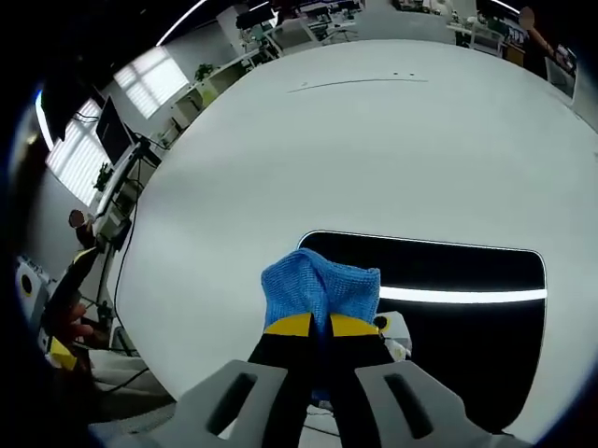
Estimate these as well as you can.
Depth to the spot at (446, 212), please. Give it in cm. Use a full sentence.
In this image, the depth of the spot at (446, 212) is roughly 13.9 cm.
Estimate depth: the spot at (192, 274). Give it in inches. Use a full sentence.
Seen from the camera, the spot at (192, 274) lies at a depth of 8.0 in.
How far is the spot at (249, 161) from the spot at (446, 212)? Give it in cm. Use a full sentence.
In the real scene, the spot at (249, 161) and the spot at (446, 212) are separated by 25.5 cm, point to point.
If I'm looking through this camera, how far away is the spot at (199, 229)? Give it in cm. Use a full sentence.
The spot at (199, 229) sits 23.7 cm from the camera.
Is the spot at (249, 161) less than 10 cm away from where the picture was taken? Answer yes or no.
no
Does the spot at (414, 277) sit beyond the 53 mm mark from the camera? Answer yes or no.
yes
